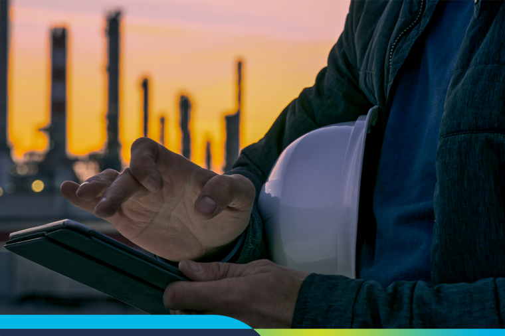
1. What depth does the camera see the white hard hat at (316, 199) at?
110.1 centimeters
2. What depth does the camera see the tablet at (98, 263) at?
78.6 centimeters
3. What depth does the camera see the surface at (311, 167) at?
112.9 centimeters
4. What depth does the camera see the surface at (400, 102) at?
109.0 centimeters
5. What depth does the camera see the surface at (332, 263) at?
108.1 centimeters
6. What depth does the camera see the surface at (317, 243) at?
109.3 centimeters
